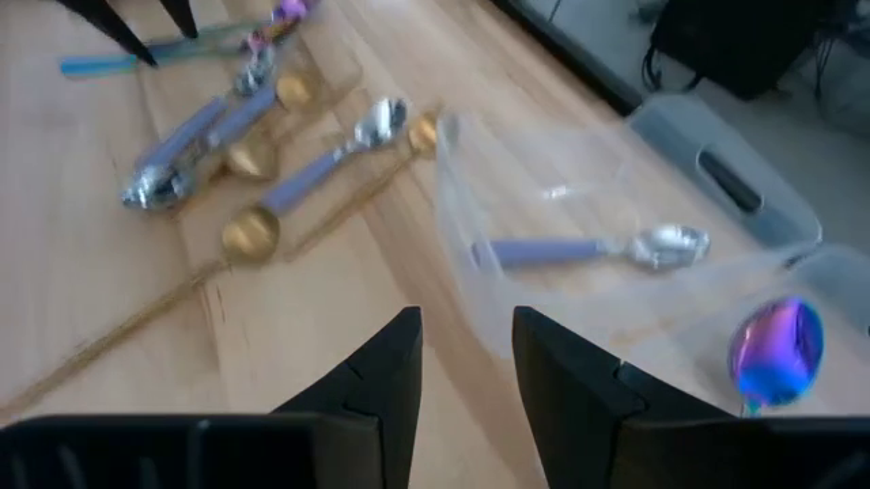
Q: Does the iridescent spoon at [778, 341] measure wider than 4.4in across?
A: nope
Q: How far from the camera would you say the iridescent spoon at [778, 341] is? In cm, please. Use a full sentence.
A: The iridescent spoon at [778, 341] lies at roughly 24cm from the camera.
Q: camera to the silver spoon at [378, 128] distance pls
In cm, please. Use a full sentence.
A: Measured from the camera, the silver spoon at [378, 128] is 35cm away.
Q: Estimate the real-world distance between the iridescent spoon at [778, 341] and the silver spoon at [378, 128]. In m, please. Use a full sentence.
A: The Euclidean distance from the iridescent spoon at [778, 341] to the silver spoon at [378, 128] measures 0.29m.
